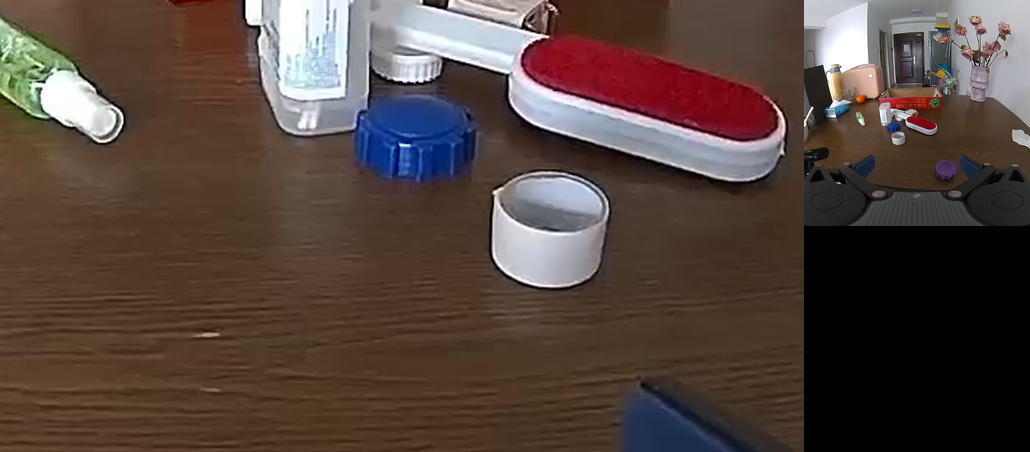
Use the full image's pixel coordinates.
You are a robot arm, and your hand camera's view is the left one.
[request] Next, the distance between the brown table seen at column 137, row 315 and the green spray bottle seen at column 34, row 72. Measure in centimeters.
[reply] Around 16.6 cm, point to point.
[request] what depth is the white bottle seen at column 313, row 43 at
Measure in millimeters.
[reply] Depth: 492 mm.
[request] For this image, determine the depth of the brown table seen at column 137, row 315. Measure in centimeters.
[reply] That's 39.9 cm.
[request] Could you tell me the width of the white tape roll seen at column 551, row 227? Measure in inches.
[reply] It measures about 1.8 in.
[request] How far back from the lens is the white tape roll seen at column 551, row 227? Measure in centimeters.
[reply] Depth: 43.1 cm.
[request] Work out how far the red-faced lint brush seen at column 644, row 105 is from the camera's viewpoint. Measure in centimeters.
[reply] The red-faced lint brush seen at column 644, row 105 sits about 47.4 cm away.
